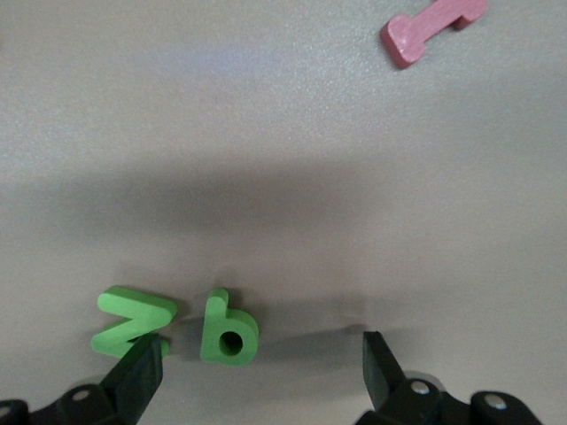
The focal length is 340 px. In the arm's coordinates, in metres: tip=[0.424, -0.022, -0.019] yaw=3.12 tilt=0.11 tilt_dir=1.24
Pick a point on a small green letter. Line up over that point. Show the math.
Small green letter: at (229, 343)
Spot straight below the gripper: (262, 338)
Offset right in the image ≈ -0.014 m
Offset up in the image ≈ 0.004 m
Image right, in the arm's axes = (cos(yaw), sin(yaw)) = (cos(3.12), sin(3.12)) = (-1.000, 0.022)
Image up, in the arm's axes = (-sin(yaw), cos(yaw)) = (-0.022, -1.000)
Move = offset right × image right + offset up × image up = -0.014 × (-1.000, 0.022) + 0.004 × (-0.022, -1.000) = (0.014, -0.004) m
Target = tip + move = (0.424, -0.022) + (0.014, -0.004) = (0.438, -0.026) m
Distance to move = √(0.014² + (-0.004)²) = 0.015 m
Lined up to begin with (within 0.02 m)? 0.015 < 0.02, so yes
